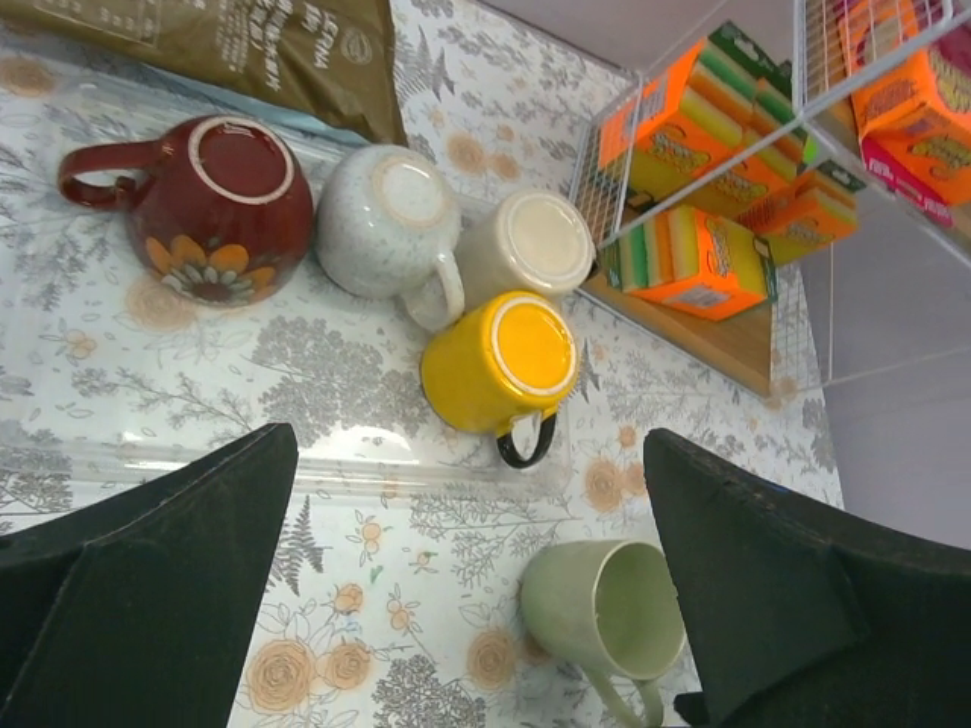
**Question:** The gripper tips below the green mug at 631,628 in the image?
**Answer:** No.

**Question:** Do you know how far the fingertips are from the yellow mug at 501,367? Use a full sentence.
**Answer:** The yellow mug at 501,367 lies roughly 9 inches from the fingertips.

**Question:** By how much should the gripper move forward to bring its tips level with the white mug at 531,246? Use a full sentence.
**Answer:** The approach-axis offset between the TCP and the white mug at 531,246 is 10 inches.

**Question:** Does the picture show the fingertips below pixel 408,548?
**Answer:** No.

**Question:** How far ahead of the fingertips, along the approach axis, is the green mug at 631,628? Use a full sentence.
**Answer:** The along-axis distance from the fingertips to the green mug at 631,628 works out to 2 inches.

